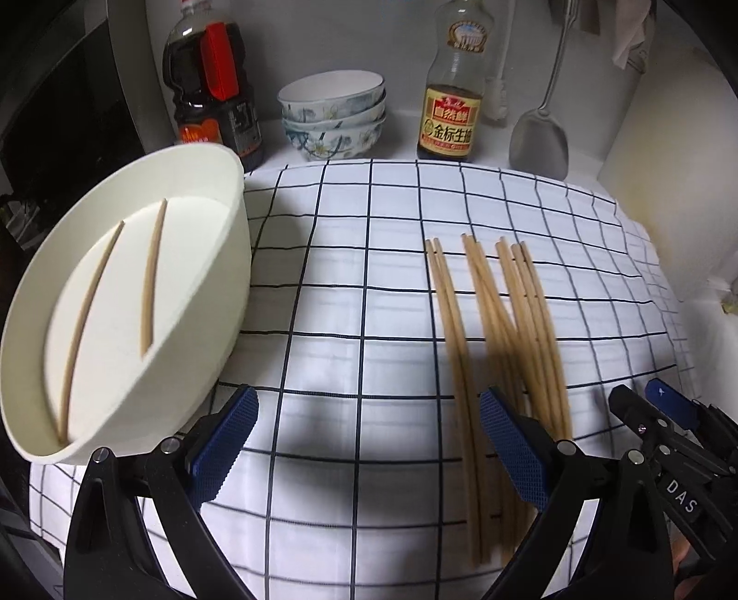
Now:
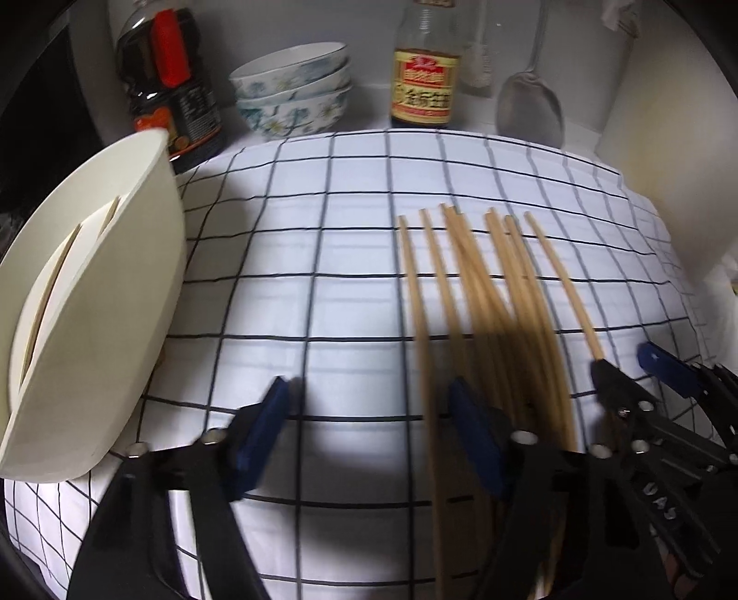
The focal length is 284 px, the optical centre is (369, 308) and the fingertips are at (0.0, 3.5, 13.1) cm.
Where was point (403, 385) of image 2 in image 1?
[435, 374]
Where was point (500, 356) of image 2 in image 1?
[505, 357]
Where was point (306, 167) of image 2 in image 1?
[348, 191]
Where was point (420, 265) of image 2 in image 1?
[446, 283]
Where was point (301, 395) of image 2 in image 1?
[359, 379]
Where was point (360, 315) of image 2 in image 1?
[402, 320]
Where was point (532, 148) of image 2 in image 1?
[539, 182]
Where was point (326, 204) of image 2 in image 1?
[369, 227]
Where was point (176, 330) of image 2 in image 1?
[246, 327]
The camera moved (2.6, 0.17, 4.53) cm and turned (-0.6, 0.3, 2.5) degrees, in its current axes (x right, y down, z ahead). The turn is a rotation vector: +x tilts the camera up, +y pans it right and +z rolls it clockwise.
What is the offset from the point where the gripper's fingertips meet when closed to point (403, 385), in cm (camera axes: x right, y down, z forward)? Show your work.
Match in image 1: (435, 374)
Lens distortion: too large to triangulate
Estimated depth ≈ 12.5 cm
Right of the camera ≈ 1.6 cm
Down from the camera ≈ 3.5 cm
Offset = (right, down, depth) − fingertips = (1.6, 3.5, 12.5) − (0.0, 3.5, 13.1) = (1.6, 0.0, -0.6) cm
Between the fingers? yes
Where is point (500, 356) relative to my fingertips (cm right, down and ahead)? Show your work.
Match in image 1: (505, 357)
Lens distortion: small
With the camera's turn undone = (505, 357) rotated by (0.6, -0.3, -2.5) degrees = (505, 348)
Disparity in y = 348 − 356 = -8 px, too small to triangulate
Estimated depth ≈ 12.9 cm
Right of the camera ≈ 6.5 cm
Down from the camera ≈ 2.3 cm
Offset = (right, down, depth) − fingertips = (6.5, 2.3, 12.9) − (0.0, 3.5, 13.1) = (6.5, -1.2, -0.2) cm
Between the fingers? no
